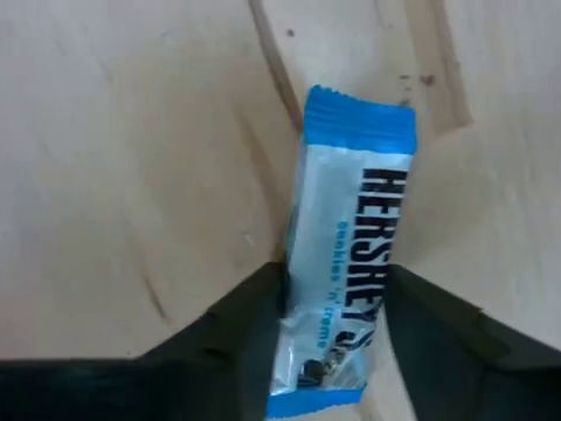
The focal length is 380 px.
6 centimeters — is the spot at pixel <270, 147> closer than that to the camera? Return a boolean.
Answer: false
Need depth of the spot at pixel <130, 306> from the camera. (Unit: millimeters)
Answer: 95 millimeters
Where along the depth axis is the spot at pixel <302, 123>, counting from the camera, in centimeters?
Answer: 8.7 centimeters
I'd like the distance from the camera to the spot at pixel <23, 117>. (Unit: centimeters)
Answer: 8.0 centimeters
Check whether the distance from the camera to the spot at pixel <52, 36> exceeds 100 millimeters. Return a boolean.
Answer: false
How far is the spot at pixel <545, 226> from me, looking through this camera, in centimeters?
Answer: 10.2 centimeters
